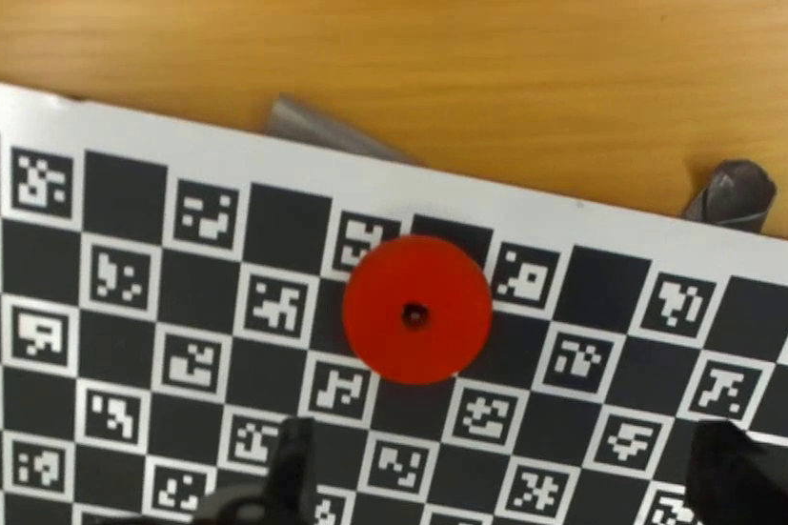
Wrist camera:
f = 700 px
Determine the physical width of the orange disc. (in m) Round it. approximately 0.04 m
